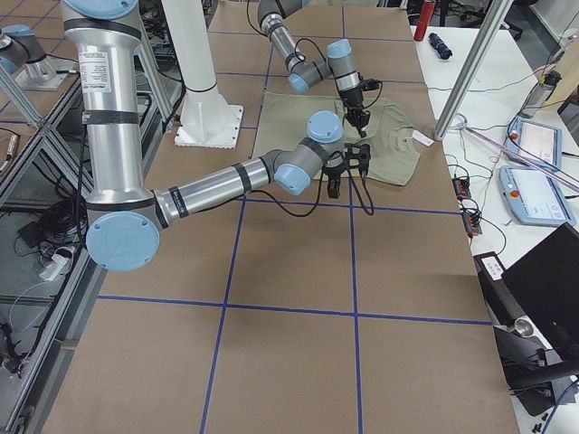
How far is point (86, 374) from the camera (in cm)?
91.2
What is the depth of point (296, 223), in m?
1.193
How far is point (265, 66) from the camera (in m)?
1.762
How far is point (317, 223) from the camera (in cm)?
119.2
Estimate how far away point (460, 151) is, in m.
1.553
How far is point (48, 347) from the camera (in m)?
1.668
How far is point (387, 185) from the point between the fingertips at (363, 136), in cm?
21.6
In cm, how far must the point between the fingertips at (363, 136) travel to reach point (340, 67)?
25.9
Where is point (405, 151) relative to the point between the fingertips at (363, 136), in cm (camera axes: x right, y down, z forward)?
21.2, 2.5, 15.7
